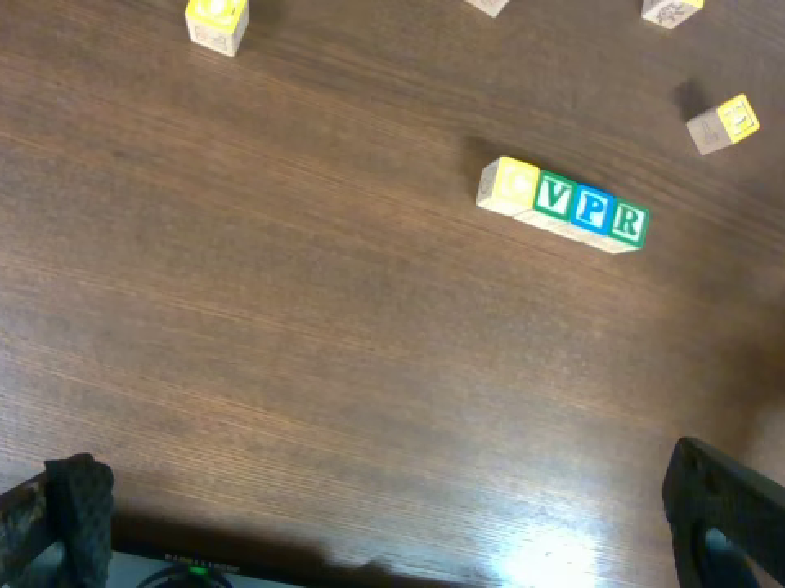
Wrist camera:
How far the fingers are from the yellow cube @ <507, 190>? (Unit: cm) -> 30 centimetres
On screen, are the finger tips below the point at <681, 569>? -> no
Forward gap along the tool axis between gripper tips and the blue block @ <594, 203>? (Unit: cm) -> 29 centimetres
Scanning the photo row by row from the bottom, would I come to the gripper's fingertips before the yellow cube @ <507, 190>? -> yes
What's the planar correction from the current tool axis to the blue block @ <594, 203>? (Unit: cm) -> 16 centimetres to the right; 3 centimetres down
